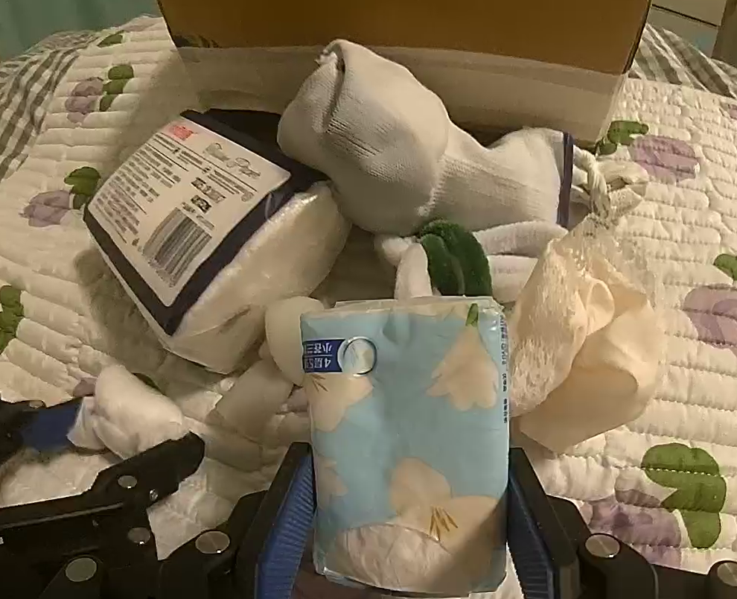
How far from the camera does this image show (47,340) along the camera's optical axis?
0.20 metres

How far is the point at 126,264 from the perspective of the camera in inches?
6.48

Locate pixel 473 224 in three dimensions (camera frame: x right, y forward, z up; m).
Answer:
(0.040, 0.171, 0.029)

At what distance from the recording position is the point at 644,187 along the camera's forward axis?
17.1 cm

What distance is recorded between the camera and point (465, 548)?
0.300 ft

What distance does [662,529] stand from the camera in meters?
0.12

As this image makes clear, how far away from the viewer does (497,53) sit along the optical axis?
162mm

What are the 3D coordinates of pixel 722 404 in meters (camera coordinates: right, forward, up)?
(0.135, 0.134, -0.038)

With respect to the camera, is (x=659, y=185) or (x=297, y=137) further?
(x=659, y=185)

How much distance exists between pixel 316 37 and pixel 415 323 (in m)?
0.14

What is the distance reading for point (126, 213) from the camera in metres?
0.17

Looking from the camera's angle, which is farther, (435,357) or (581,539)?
(435,357)

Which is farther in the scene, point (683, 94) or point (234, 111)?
point (683, 94)

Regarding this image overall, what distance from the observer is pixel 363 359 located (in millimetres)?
107

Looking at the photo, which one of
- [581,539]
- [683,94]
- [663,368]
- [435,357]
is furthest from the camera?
[683,94]

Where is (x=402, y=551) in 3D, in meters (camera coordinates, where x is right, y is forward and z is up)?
(0.007, 0.095, -0.058)

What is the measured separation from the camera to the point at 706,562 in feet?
0.35

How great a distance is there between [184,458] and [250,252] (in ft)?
0.26

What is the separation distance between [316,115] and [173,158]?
7.6cm

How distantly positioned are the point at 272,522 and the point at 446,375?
4.9cm

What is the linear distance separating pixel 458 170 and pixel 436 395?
9.2 centimetres

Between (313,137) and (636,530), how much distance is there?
174 mm

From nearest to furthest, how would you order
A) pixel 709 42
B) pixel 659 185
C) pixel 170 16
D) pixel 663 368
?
pixel 663 368 → pixel 170 16 → pixel 659 185 → pixel 709 42
